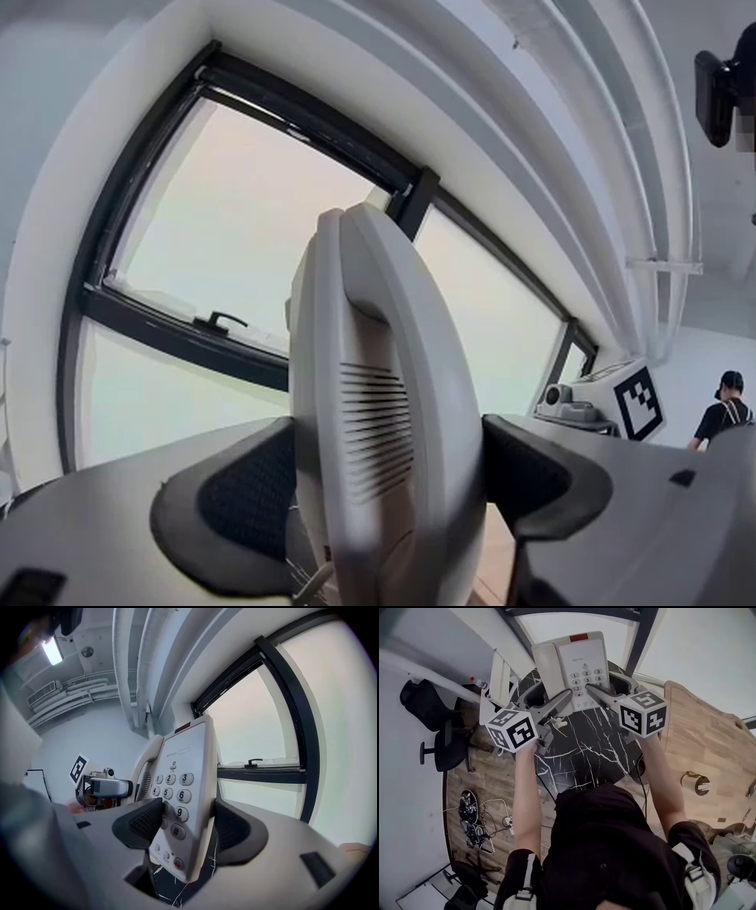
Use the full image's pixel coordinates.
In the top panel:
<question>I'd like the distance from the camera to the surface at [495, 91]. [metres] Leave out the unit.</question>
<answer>0.586</answer>
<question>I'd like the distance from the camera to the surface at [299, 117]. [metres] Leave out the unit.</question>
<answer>0.646</answer>
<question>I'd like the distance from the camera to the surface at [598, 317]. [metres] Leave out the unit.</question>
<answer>1.364</answer>
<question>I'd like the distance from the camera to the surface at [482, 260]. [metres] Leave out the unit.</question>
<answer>1.136</answer>
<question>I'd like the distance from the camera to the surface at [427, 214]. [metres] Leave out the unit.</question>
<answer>0.969</answer>
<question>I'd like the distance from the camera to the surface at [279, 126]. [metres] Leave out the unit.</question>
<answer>0.633</answer>
